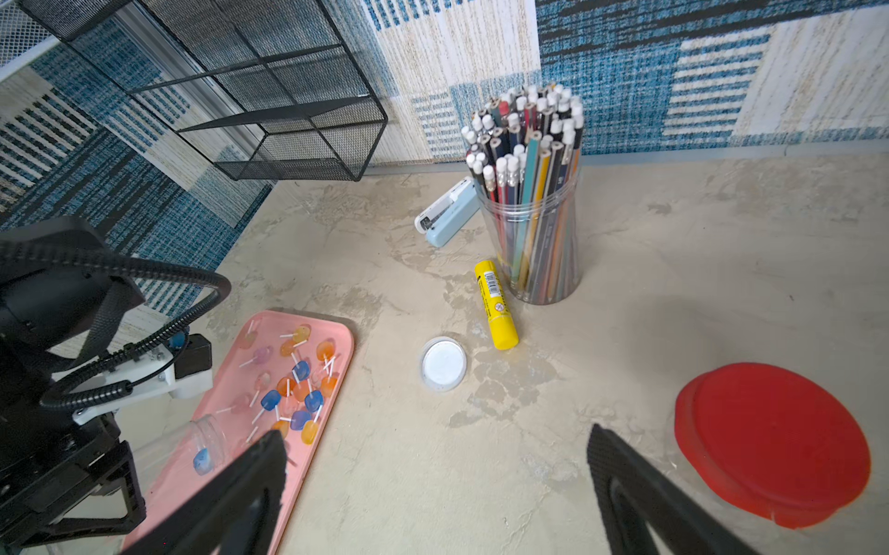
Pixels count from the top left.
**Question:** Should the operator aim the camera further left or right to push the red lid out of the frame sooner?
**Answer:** left

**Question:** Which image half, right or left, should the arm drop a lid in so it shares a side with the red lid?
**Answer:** right

